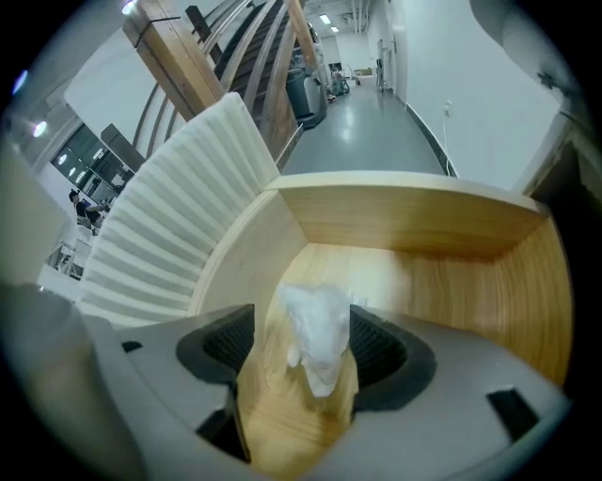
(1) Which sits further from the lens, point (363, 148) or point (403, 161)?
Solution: point (363, 148)
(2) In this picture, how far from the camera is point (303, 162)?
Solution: 114.0 centimeters
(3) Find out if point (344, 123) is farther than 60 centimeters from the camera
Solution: yes
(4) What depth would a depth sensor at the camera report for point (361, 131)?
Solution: 116.6 centimeters
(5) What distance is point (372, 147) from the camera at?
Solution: 100.4 centimeters
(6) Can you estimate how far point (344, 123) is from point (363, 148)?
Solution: 63.1 centimeters
